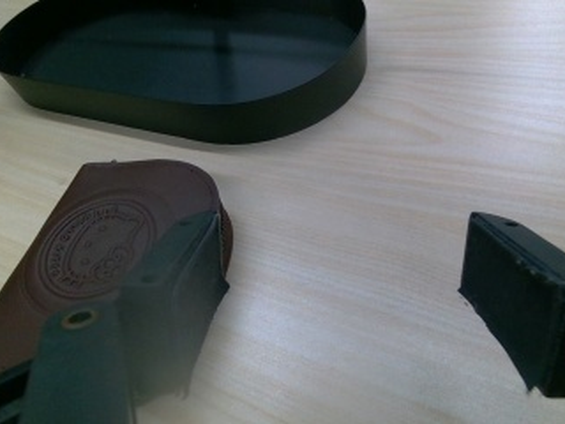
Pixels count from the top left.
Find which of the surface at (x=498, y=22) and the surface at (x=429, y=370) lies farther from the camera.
surface at (x=498, y=22)
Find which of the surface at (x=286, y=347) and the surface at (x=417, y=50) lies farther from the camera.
surface at (x=417, y=50)
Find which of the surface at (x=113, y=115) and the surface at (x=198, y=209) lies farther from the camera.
surface at (x=113, y=115)
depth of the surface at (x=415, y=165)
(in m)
0.194
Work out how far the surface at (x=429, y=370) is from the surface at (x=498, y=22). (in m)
0.244
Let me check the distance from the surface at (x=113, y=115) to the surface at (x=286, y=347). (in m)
0.190
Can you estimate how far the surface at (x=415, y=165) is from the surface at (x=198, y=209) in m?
0.111
